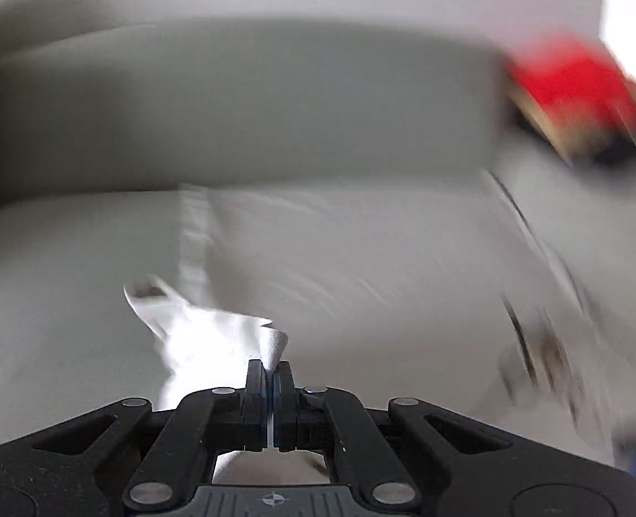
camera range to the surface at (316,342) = 331mm.
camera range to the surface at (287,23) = 555mm.
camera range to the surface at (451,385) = 297mm.
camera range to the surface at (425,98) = 590mm.
